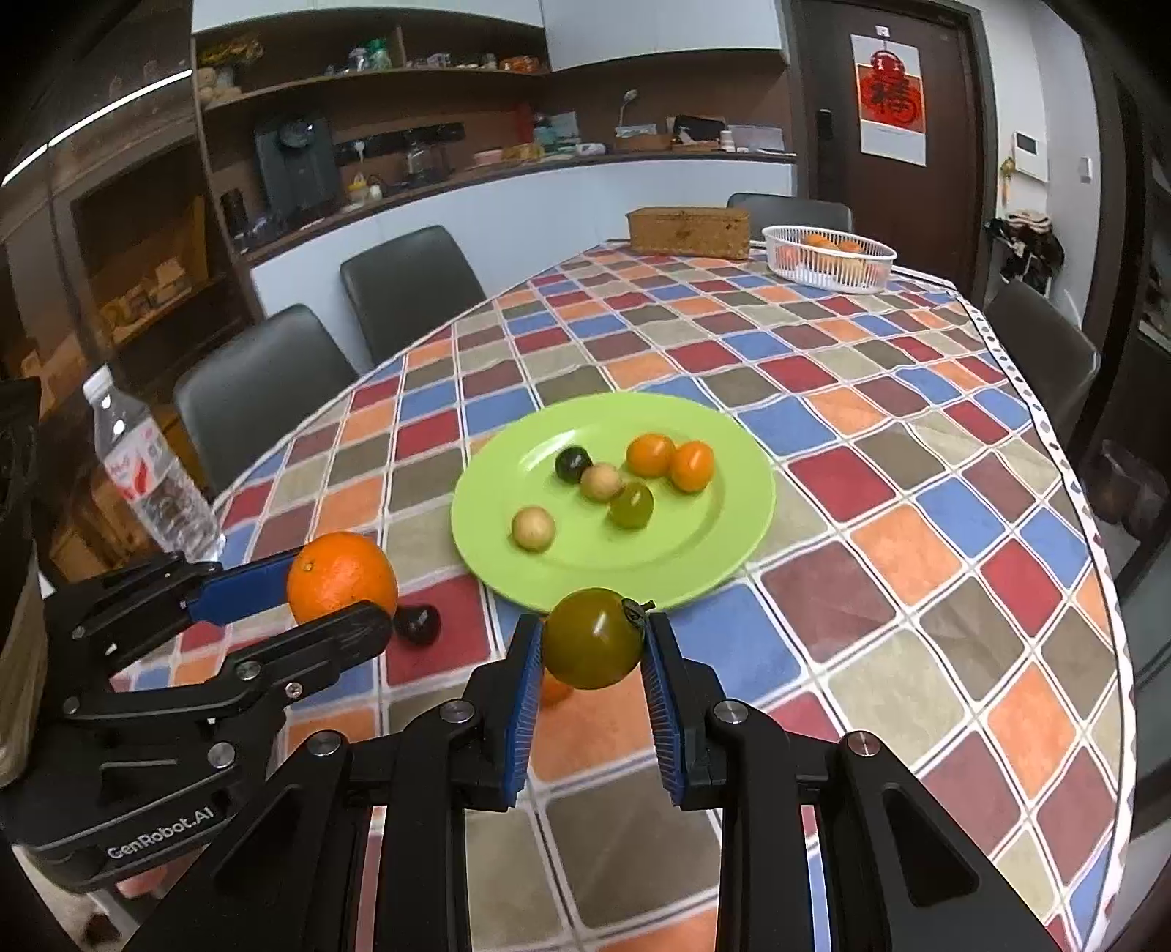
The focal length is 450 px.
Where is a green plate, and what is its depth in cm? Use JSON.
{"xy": [697, 540], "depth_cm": 26.5}
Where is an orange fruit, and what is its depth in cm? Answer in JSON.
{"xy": [339, 570], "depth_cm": 11.9}
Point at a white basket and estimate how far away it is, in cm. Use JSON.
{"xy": [851, 272], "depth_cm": 60.5}
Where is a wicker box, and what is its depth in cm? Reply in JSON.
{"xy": [717, 233], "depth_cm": 75.9}
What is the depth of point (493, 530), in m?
0.29
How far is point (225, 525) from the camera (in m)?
0.37
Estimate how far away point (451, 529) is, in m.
0.32
